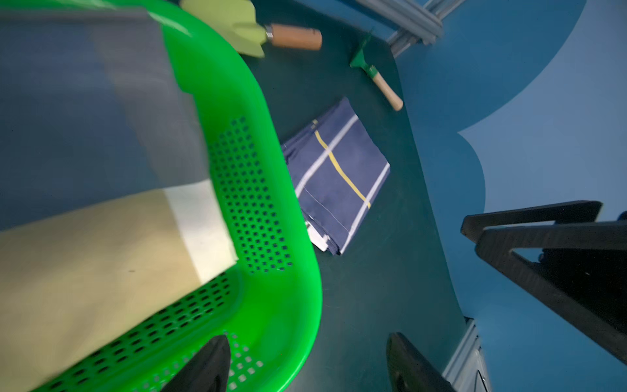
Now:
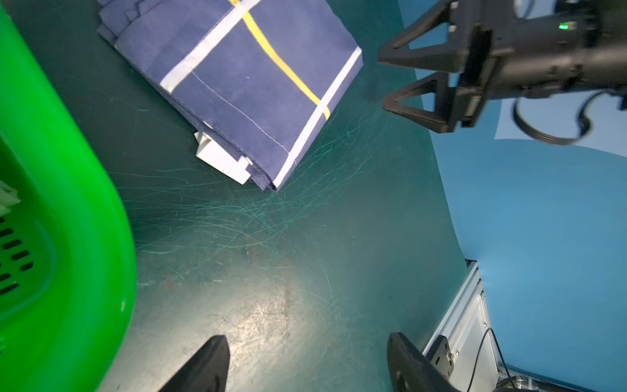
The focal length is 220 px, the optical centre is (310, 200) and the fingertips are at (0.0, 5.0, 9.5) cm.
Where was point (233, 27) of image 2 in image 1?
[323, 160]
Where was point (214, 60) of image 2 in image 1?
[314, 179]
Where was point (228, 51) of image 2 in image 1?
[320, 173]
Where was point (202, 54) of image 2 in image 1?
[308, 176]
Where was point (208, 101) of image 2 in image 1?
[311, 203]
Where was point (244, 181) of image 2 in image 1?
[324, 249]
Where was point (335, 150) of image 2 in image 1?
[372, 228]
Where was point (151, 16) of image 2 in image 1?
[291, 162]
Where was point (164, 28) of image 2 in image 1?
[295, 167]
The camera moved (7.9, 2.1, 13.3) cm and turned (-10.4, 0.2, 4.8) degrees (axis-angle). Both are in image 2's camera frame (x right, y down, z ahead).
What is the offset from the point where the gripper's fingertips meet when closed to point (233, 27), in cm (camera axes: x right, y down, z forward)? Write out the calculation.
In image 1: (323, 160)
Lens distortion: small
Corrected for the turn = (323, 160) rotated by (10.4, -0.2, -4.8) degrees = (318, 116)
Parallax in y = 116 - 27 = 89 px
Pixels from centre = 116 - 200 = -84 px
Depth = (focal length * move down - pixels from centre * move ahead) / parallax = (220 * 2.1 - (-84) * 13.3) / 89 = (462 - (-1117.2)) / 89 = 1579.2 / 89 = 17.7 cm
Right of the camera ~ -6.3 cm
Down from the camera ~ -13.1 cm
From the fingertips = (right, down, depth) - fingertips = (-6.3, -13.1, 17.7) - (0.0, 5.0, 9.5) = (-6.3, -18.1, 8.2) cm
Is that point where the fingertips would close? no
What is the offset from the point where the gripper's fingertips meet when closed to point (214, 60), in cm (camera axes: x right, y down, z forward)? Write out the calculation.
In image 1: (314, 179)
Lens distortion: small
Corrected for the turn = (314, 179) rotated by (10.4, -0.2, -4.8) degrees = (310, 137)
Parallax in x = 310 - 214 = 96 px
Pixels from centre = 310 - 310 = 0 px
Depth = (focal length * move right - pixels from centre * move ahead) / parallax = (220 * 7.9 - 0 * 13.3) / 96 = (1738 - 0) / 96 = 1738 / 96 = 18.1 cm
Right of the camera ~ -7.9 cm
Down from the camera ~ -10.9 cm
From the fingertips = (right, down, depth) - fingertips = (-7.9, -10.9, 18.1) - (0.0, 5.0, 9.5) = (-7.9, -15.9, 8.6) cm
Is that point where the fingertips would close? no
